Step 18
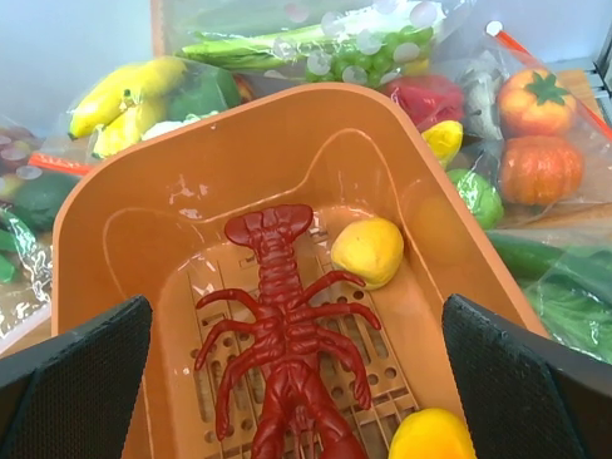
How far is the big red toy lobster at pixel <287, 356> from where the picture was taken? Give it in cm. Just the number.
38.0

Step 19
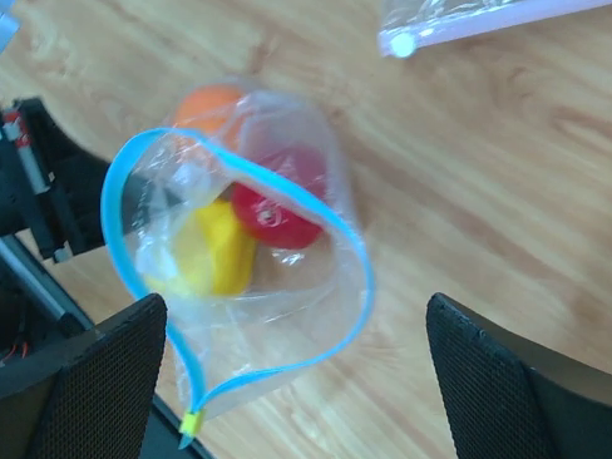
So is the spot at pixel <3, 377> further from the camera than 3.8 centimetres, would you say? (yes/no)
Yes

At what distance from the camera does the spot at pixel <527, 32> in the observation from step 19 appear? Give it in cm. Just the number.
34.4

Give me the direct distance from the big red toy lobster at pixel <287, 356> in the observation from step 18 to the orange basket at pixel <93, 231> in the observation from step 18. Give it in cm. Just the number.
18.3

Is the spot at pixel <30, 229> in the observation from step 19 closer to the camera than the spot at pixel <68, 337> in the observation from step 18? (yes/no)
No

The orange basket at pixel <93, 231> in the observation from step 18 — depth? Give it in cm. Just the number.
38.2

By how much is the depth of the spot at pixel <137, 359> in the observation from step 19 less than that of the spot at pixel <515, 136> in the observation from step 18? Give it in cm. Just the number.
32.9

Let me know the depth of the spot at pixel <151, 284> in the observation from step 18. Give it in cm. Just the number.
44.8

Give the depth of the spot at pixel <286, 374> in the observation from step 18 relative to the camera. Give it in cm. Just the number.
37.3

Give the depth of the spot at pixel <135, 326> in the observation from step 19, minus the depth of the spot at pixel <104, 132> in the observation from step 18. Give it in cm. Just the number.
-36.5

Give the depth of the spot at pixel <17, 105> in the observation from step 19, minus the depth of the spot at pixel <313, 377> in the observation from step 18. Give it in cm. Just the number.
-8.6

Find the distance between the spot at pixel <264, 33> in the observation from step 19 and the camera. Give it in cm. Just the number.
42.2

